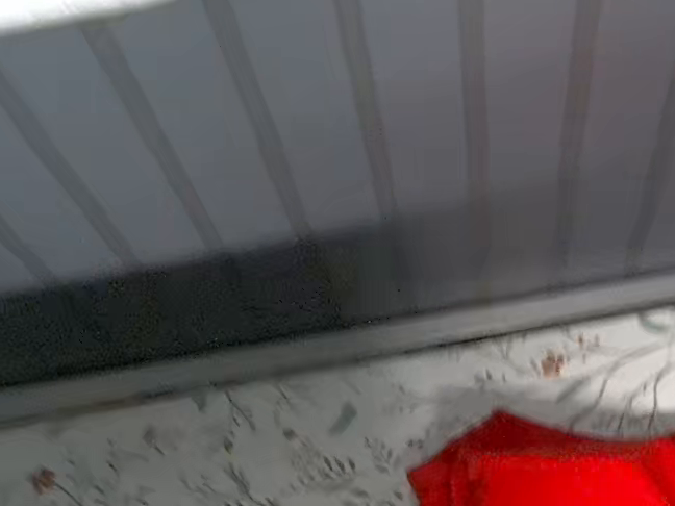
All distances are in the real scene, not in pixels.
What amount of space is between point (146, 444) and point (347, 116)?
26.7cm

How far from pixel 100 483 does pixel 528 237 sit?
1.104 ft

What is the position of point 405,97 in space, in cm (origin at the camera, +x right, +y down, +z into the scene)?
(3.8, -7.4, 38.0)

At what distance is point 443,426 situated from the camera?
0.464m

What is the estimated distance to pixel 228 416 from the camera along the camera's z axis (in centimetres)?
50.4

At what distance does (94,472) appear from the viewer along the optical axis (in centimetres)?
50.2

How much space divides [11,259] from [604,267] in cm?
39.9

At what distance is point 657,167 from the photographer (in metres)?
0.427

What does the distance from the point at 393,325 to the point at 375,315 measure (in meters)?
0.017

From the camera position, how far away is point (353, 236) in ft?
1.529

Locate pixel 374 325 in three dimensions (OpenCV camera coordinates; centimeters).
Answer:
(3.0, 5.4, 53.9)

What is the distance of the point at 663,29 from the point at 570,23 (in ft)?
0.163

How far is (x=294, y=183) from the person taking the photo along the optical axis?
426 millimetres

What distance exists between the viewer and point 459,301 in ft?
1.737

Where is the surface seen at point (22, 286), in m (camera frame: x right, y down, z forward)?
(-0.203, 0.025, 0.491)

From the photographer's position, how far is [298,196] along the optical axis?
0.434 metres

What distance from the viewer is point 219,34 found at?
0.351 meters

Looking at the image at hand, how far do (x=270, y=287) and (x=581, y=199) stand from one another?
0.219 m
